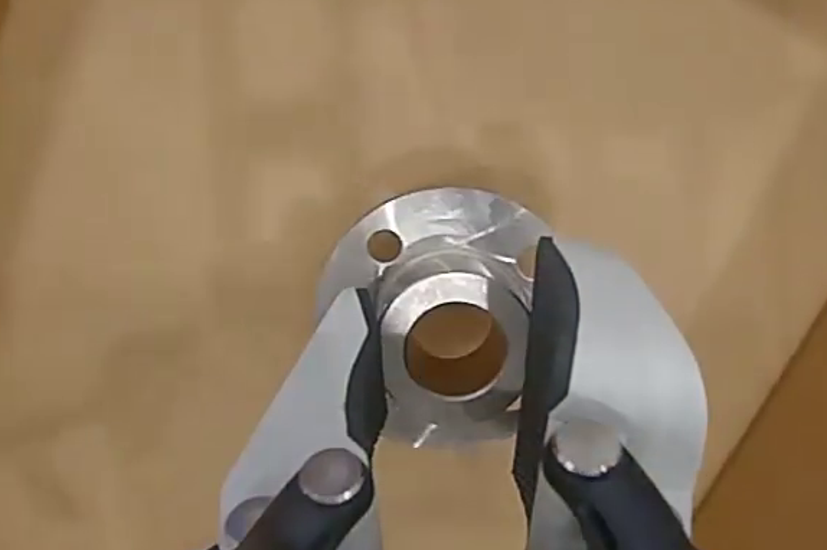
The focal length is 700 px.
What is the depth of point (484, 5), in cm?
13.9
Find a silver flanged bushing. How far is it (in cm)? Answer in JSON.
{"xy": [445, 261], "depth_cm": 12.7}
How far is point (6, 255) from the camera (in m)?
0.150
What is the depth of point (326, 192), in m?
0.149
